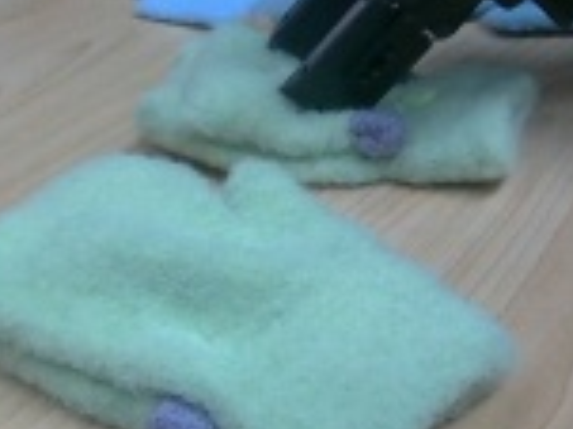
Q1. what is distance of pixel (244, 184) to the camera
(in centimetres)
A1. 20.9 cm

Q2. How much farther than pixel (100, 127) is pixel (36, 70) from the camera? (in centimetres)
A2. 4.3 cm

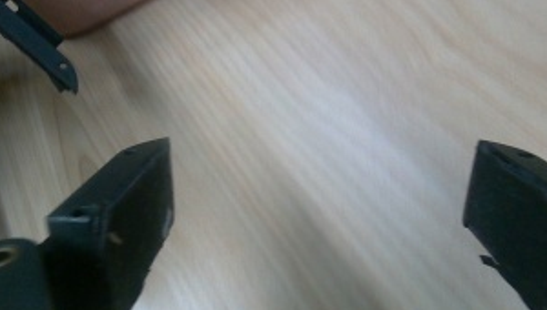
Q3. what is distance of pixel (338, 168) to the camera
(in centimetres)
A3. 18.5 cm

